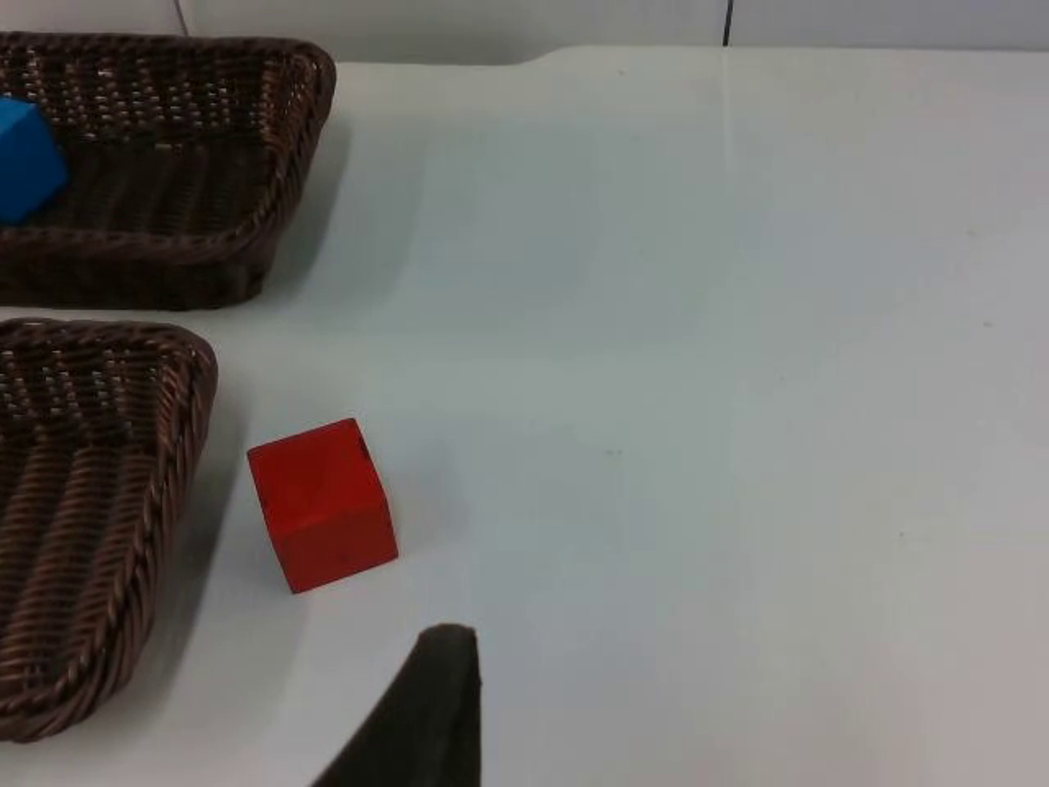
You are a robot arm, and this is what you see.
How wide is the red cube where the fingers would close on it?
0.048 m
Let me know the depth of the red cube.
0.410 m
